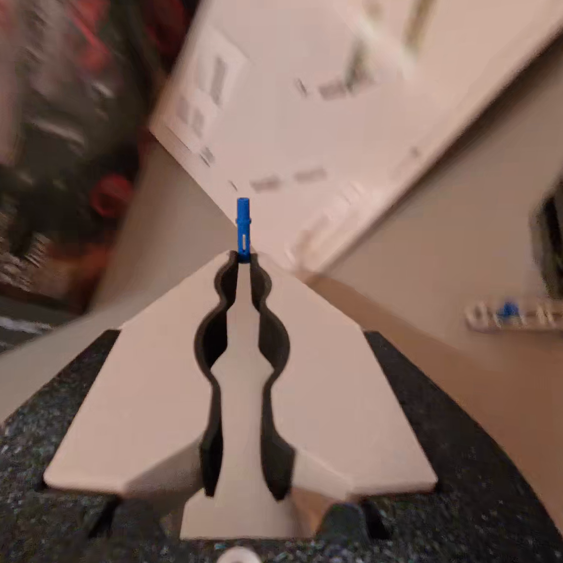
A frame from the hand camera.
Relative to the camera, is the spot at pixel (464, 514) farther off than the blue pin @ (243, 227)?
No.
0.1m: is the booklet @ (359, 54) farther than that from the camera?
Yes.
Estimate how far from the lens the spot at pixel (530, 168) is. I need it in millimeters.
Close to 188mm.
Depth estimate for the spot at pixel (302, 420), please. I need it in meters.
Roughly 0.074m.
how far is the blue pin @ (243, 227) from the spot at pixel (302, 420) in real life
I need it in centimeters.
The distance is about 8.8cm.
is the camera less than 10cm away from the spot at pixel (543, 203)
No.
